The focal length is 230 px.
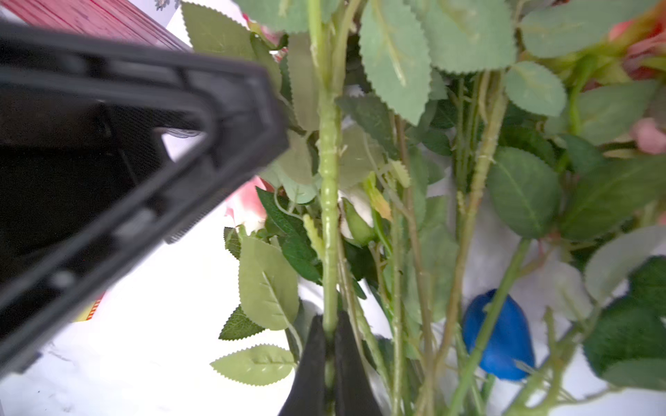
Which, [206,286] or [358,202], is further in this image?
[206,286]

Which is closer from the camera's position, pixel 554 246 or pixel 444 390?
pixel 554 246

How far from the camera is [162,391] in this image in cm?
23.3

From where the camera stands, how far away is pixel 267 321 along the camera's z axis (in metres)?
0.17

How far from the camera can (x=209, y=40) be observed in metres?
0.14

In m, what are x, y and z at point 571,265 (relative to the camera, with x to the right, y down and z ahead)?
(0.118, 0.029, 0.111)

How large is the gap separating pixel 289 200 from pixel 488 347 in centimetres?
14.0

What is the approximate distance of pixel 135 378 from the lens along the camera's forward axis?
0.25 meters

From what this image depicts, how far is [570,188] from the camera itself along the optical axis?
123mm

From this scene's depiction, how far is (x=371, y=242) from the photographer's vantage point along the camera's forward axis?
0.552 ft

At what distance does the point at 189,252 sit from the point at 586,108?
35.1 cm

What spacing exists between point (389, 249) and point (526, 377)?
90 mm

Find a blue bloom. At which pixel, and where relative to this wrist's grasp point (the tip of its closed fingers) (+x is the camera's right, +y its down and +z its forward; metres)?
(504, 338), offset (0.094, 0.018, 0.027)

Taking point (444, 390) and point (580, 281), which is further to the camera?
point (444, 390)

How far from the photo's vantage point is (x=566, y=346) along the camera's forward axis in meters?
0.11

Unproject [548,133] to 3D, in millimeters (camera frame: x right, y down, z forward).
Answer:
(135, -37, 141)

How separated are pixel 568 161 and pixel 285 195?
6.54 inches

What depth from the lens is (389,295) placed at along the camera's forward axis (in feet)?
0.50
